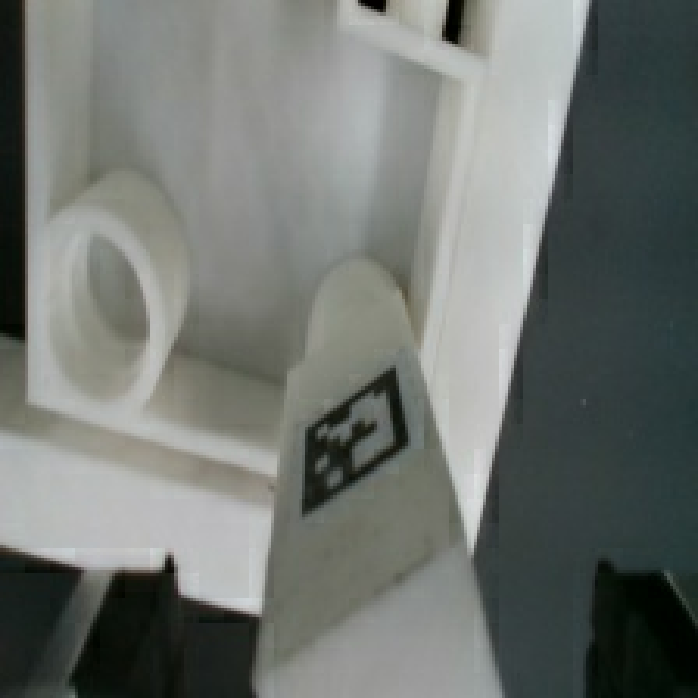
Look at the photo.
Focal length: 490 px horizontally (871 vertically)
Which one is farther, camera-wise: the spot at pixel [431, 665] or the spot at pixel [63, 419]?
the spot at pixel [63, 419]
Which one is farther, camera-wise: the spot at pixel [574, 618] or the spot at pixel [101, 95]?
the spot at pixel [574, 618]
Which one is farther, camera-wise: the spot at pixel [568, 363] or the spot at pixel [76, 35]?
the spot at pixel [568, 363]
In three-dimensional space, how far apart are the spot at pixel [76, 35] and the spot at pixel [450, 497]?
114 mm
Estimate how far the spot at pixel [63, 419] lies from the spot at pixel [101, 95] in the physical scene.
51 mm
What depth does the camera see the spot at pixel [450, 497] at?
73 mm
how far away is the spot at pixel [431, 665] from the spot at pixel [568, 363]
113 mm
